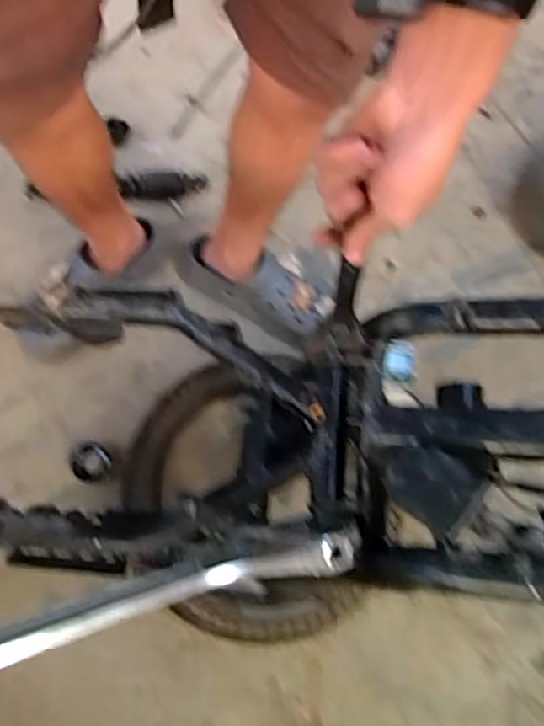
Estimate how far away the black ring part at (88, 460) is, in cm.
85.9
